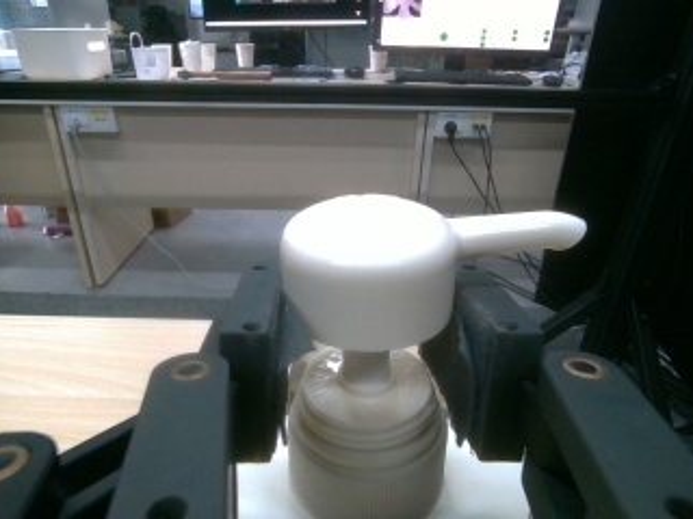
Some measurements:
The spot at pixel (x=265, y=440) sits 7.7 centimeters from the camera.
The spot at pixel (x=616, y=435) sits 5.7 centimeters from the camera.
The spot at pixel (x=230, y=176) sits 147.0 centimeters from the camera.
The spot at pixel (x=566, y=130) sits 140.2 centimeters from the camera.
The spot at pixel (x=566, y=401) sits 6.4 centimeters from the camera.
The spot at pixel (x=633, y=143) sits 112.0 centimeters from the camera.
